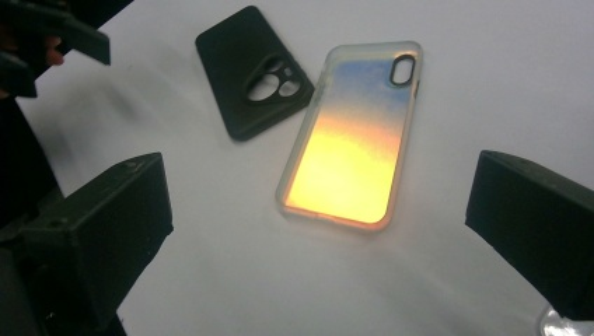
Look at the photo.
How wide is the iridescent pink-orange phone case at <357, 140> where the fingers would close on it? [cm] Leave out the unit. 7.6
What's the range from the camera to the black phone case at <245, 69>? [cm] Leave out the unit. 27.1
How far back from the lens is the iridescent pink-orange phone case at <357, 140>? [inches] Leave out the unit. 8.3
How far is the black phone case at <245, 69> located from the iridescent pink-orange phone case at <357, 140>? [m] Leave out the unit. 0.127
